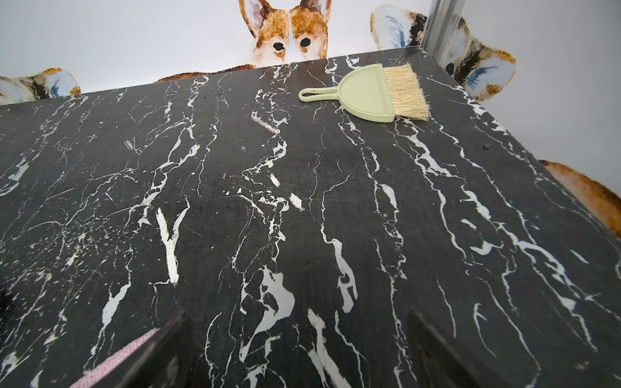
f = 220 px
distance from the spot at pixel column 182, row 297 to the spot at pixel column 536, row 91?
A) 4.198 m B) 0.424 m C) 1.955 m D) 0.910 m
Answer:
B
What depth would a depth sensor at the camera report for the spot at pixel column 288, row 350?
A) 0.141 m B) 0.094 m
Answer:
A
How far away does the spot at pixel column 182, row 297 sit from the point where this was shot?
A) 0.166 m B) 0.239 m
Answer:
A
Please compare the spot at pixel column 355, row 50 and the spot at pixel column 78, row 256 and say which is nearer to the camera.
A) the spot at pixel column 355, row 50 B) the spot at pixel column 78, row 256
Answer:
B
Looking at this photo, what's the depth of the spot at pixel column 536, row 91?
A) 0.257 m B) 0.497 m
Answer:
A
